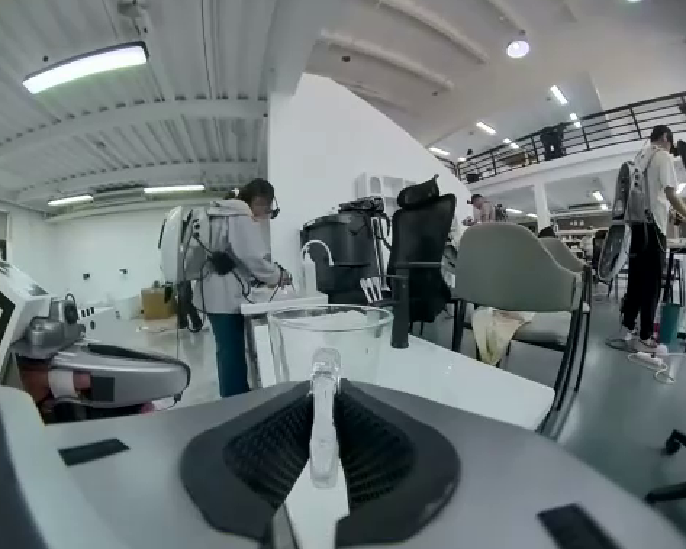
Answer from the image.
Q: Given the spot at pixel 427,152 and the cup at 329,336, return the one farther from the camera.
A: The spot at pixel 427,152 is the farther one.
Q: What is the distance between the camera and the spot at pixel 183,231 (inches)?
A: It's about 39.4 in away.
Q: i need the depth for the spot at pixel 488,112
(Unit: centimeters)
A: 454.1 cm, roughly.
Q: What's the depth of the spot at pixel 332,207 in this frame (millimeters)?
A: Looks like 2896 mm.
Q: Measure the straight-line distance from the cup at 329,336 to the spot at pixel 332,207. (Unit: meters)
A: Just about 2.945 m.
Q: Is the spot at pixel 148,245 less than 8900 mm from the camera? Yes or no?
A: yes
